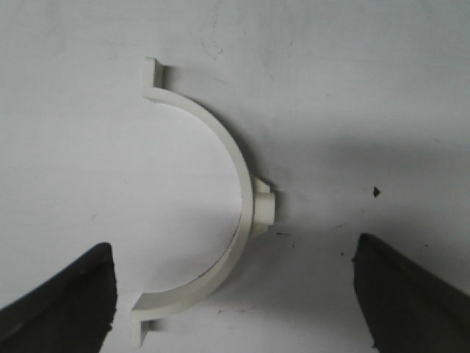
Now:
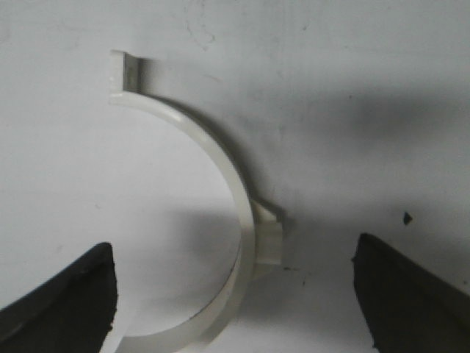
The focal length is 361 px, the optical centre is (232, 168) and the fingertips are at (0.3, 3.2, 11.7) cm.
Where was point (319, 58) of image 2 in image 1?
[303, 66]
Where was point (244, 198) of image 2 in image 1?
[245, 171]
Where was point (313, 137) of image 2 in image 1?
[300, 126]
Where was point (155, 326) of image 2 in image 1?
[169, 284]
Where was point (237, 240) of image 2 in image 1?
[239, 210]
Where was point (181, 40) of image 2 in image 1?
[196, 52]
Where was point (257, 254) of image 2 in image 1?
[254, 217]
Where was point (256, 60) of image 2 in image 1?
[254, 67]
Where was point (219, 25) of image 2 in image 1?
[226, 41]
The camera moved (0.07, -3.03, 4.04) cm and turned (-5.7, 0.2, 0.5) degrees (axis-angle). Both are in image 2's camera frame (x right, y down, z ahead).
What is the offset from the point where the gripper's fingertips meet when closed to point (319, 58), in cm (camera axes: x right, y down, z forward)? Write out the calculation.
Match in image 1: (303, 66)
Lens distortion: small
With the camera's turn undone = (303, 66) rotated by (5.7, -0.2, -0.5) degrees = (303, 25)
Shift in y = 25 − 58 = -33 px
Pixels from centre = 25 − 168 = -143 px
Depth = (focal length × move down − pixels from centre × move ahead) / shift = (361 × (-3.03) − (-143) × 4.04) / (-33) = (-1093.83 − (-577.72)) / (-33) = -516.11 / (-33) = 15.6 cm
Right of the camera = (x − centre x) × depth / focal length = (319 − 232) × 15.6 / 361 = 3.8 cm
Down from the camera = (y − centre y) × depth / focal length = (58 − 168) × 15.6 / 361 = -4.8 cm
From the fingertips = (right, down, depth) − fingertips = (3.8, -4.8, 15.6) − (0.3, 3.2, 11.7) = (3.5, -8.0, 3.9) cm
Is that point where the fingertips would close? no
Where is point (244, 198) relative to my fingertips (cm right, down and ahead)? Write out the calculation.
Match in image 1: (245, 171)
Lens distortion: small
With the camera's turn undone = (245, 171) rotated by (5.7, -0.2, -0.5) degrees = (244, 135)
Shift in y = 135 − 198 = -63 px
Pixels from centre = 135 − 168 = -33 px
Depth = (focal length × move down − pixels from centre × move ahead) / shift = (361 × (-3.03) − (-33) × 4.04) / (-63) = (-1093.83 − (-133.32)) / (-63) = -960.51 / (-63) = 15.2 cm
Right of the camera = (x − centre x) × depth / focal length = (244 − 232) × 15.2 / 361 = 0.5 cm
Down from the camera = (y − centre y) × depth / focal length = (198 − 168) × 15.2 / 361 = 1.3 cm
From the fingertips = (right, down, depth) − fingertips = (0.5, 1.3, 15.2) − (0.3, 3.2, 11.7) = (0.2, -1.9, 3.5) cm
Is that point where the fingertips would close? no
